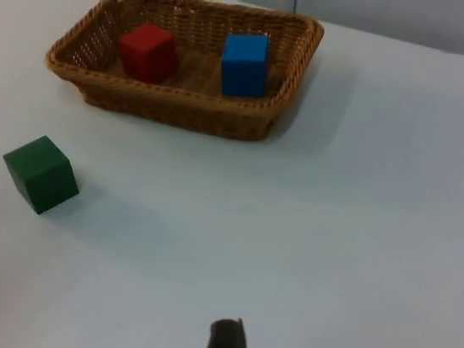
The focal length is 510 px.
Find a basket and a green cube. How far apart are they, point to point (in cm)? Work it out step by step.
Basket: at (180, 104), depth: about 54.4 cm
Green cube: at (41, 174), depth: about 49.8 cm
Gap across the image: about 15.4 cm
Depth gap = 54.4 - 49.8 = 4.6 cm
Total distance = sqrt(gap across the image^2 + depth gap^2) = sqrt(15.4^2 + 4.6^2) = 16.1 cm
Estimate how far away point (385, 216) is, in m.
0.500
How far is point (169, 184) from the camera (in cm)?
54.5
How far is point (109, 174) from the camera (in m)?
0.561
